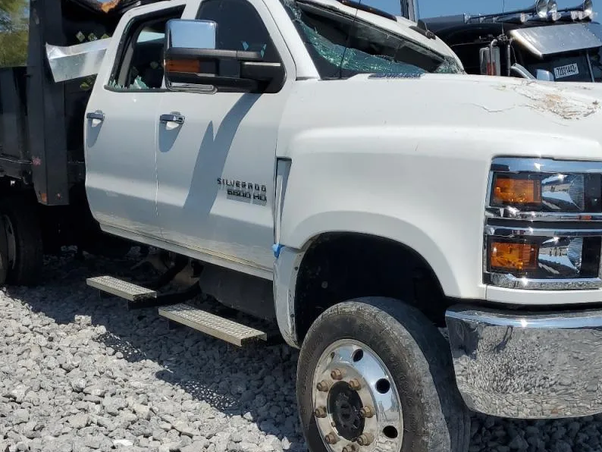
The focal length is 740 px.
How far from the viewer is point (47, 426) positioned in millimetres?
3813

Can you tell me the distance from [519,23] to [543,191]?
23.9 feet

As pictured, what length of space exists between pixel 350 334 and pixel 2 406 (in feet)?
7.15

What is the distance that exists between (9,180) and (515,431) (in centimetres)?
489

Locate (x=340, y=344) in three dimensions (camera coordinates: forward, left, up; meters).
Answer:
(2.94, -0.16, -0.47)

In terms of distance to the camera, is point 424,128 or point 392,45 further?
point 392,45

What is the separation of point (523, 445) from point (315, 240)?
1.42 m

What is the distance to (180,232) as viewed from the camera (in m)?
4.27

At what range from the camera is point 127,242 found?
238 inches

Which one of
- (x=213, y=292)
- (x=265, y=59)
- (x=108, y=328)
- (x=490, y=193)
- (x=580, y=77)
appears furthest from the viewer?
(x=580, y=77)

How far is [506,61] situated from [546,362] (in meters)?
7.00

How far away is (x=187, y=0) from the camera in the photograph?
175 inches

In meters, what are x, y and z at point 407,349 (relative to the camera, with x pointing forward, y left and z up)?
(2.66, -0.39, -0.45)

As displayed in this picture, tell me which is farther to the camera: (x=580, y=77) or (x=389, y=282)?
(x=580, y=77)

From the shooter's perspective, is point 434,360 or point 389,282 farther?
point 389,282

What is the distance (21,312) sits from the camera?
5.90 m

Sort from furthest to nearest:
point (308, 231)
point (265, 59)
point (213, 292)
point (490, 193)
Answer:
point (213, 292) > point (265, 59) > point (308, 231) > point (490, 193)

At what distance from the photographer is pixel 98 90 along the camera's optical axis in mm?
5039

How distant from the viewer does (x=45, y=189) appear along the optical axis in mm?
5412

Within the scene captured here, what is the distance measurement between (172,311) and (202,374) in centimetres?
50

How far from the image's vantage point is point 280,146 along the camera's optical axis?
3.37m

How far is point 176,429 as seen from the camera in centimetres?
375

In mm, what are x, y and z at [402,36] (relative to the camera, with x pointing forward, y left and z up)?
(4342, -598, 1103)
